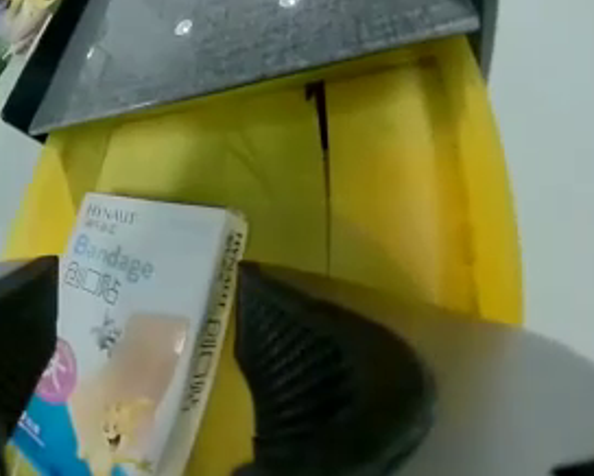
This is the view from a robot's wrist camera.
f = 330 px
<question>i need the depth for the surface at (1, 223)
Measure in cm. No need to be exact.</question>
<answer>22 centimetres.</answer>
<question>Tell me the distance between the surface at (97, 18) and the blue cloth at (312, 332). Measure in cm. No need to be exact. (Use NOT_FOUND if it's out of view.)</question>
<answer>NOT_FOUND</answer>
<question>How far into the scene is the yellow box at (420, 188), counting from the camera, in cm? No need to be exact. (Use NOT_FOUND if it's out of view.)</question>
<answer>13 centimetres.</answer>
